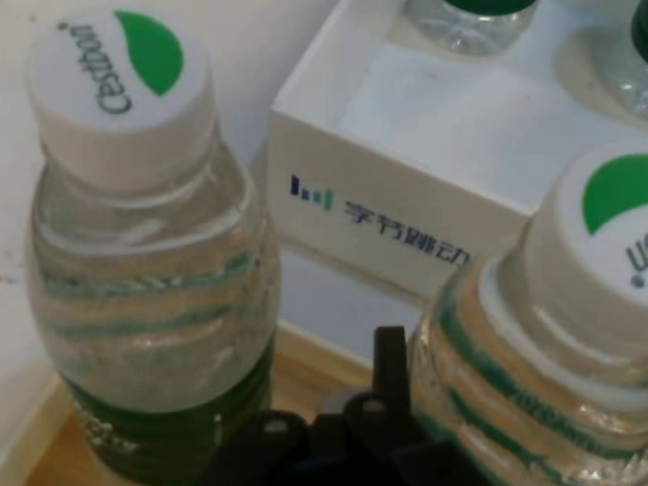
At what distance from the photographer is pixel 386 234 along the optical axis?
319 millimetres

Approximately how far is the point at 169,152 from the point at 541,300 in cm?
6.8

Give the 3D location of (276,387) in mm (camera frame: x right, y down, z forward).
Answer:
(-18, 55, 320)

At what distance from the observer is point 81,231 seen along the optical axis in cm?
16.2

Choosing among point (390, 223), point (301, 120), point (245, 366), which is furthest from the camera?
point (390, 223)

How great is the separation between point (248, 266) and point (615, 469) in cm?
8.4

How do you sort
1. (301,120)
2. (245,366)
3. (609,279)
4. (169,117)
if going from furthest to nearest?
(301,120) > (245,366) > (169,117) > (609,279)

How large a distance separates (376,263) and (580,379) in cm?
20.3

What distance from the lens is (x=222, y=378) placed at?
0.667ft

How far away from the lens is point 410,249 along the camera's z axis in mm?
319

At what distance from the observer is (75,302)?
175mm

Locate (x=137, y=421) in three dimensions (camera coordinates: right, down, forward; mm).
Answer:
(-46, 44, 212)

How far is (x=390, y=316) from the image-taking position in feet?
1.12

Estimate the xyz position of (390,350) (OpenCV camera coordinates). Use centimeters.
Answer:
(1.3, 2.1, 16.2)

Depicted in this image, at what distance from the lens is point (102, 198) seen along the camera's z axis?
0.504ft

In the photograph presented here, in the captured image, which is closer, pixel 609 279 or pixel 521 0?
pixel 609 279

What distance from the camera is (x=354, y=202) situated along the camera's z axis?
312 mm

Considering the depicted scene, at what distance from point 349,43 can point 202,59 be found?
0.21 m

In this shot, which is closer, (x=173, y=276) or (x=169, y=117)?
(x=169, y=117)

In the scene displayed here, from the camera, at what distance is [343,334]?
1.099 feet

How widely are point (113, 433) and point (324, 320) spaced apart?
0.415ft

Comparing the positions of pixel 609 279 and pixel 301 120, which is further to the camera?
pixel 301 120

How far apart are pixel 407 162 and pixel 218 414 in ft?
0.36
